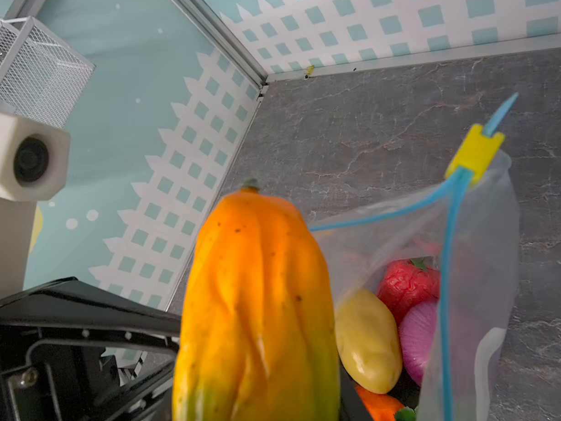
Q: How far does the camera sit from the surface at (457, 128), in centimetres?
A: Roughly 40.8 cm.
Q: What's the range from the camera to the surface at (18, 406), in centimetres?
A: Roughly 10.6 cm.
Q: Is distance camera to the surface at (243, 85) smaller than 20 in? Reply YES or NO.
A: NO.
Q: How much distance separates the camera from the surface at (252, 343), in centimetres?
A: Roughly 6.4 cm.
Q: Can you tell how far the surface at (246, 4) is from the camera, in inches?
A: Roughly 23.0 in.
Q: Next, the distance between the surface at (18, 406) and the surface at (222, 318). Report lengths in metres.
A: Roughly 0.104 m.
